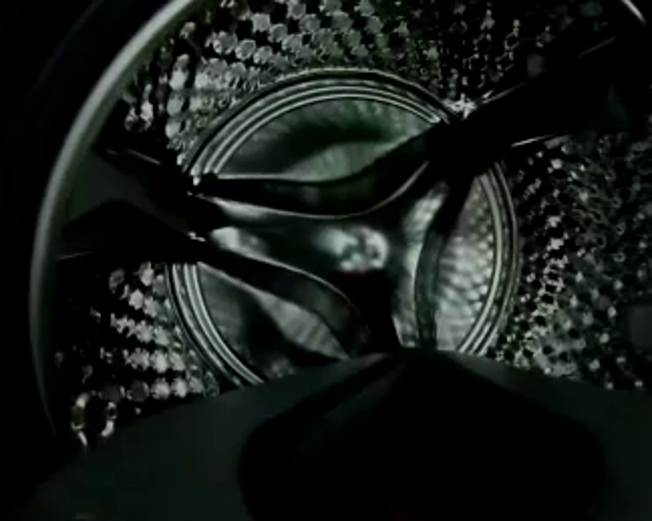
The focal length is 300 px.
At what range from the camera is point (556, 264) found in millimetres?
368

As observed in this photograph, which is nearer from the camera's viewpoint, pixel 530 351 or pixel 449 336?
pixel 530 351

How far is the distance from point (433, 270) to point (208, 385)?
357mm

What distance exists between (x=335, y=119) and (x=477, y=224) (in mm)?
288

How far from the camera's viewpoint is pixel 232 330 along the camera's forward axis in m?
0.419

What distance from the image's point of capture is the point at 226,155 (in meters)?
0.393

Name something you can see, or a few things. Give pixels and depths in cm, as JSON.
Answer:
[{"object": "perforated steel drum", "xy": [355, 129], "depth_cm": 41.3}]

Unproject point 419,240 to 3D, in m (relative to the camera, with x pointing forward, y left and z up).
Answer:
(0.453, -0.143, 0.029)

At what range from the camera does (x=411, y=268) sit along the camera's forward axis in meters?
0.460

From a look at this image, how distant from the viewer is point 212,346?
0.414 m

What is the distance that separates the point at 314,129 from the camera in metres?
0.406

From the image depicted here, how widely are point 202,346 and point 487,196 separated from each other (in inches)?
19.26

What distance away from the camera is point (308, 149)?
16.12 inches

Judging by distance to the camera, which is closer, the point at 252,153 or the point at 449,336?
the point at 252,153

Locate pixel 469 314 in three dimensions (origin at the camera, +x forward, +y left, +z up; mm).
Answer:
(480, -239, -100)

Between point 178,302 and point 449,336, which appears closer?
point 178,302

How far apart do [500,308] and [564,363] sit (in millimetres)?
150

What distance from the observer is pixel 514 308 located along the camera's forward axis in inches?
17.52
